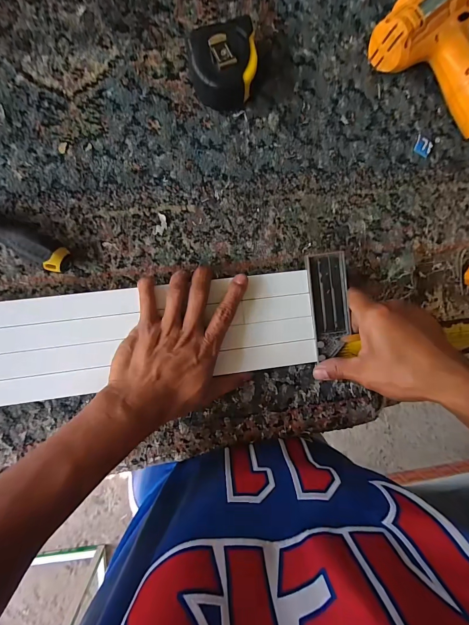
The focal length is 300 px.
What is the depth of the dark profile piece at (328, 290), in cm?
32.6
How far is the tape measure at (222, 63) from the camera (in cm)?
31.5
